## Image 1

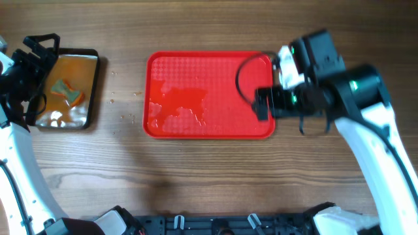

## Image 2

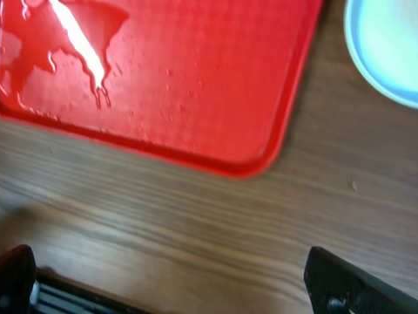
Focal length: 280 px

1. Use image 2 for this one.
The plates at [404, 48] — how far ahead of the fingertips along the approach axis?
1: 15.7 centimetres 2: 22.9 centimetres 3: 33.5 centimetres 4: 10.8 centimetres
2
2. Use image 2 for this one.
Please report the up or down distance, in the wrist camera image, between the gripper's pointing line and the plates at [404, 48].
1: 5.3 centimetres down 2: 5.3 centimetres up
2
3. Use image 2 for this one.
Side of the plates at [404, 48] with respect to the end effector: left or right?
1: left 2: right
2
